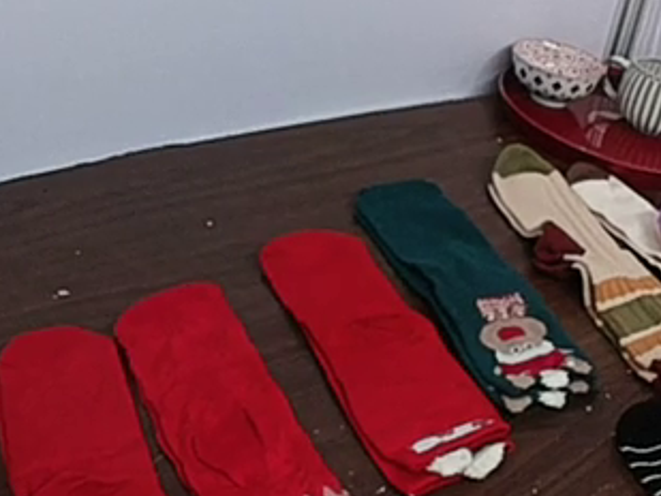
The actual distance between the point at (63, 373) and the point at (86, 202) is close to 21.2 cm.
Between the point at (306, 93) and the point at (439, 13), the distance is 18.0 cm.
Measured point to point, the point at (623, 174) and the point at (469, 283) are 28.4 cm apart.
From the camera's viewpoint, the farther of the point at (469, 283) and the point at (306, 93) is the point at (306, 93).
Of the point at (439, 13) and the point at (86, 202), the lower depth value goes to the point at (86, 202).
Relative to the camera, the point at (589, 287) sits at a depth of 53.8 cm.
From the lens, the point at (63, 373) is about 43.2 cm away.
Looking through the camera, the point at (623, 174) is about 70.2 cm away.
